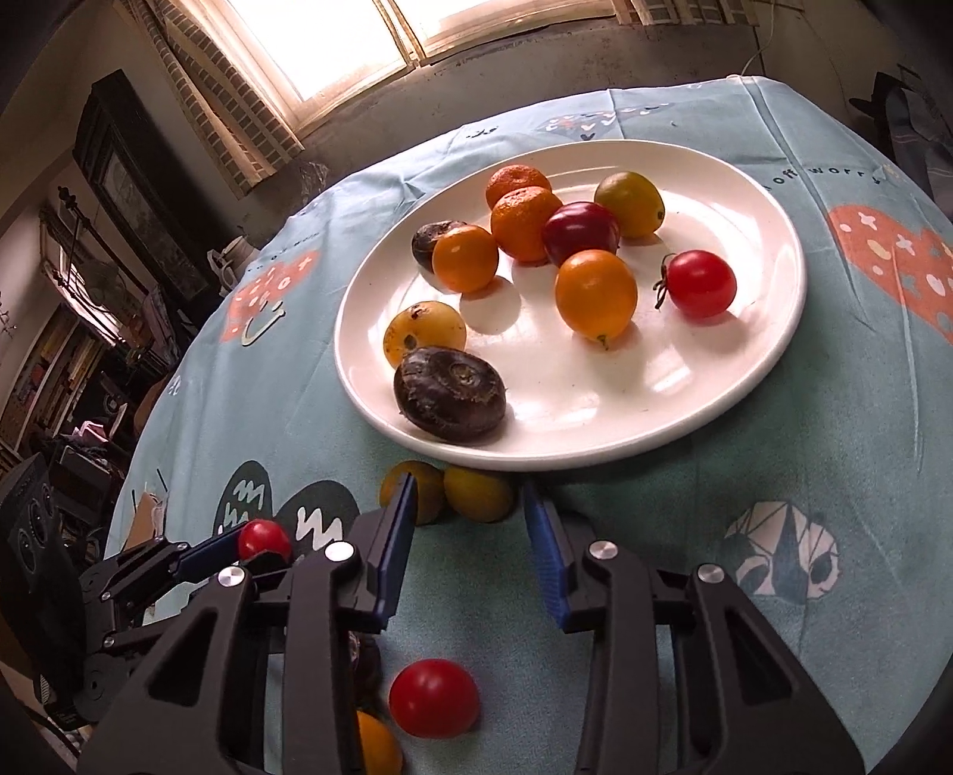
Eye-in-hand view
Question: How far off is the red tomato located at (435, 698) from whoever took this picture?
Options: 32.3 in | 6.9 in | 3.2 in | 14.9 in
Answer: 3.2 in

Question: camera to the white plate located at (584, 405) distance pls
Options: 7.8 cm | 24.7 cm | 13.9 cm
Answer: 13.9 cm

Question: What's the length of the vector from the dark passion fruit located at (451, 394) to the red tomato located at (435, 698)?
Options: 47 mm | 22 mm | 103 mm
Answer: 103 mm

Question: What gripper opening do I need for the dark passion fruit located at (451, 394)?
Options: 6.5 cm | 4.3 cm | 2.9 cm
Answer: 4.3 cm

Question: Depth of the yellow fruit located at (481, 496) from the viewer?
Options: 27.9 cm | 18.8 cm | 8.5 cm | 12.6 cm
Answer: 12.6 cm

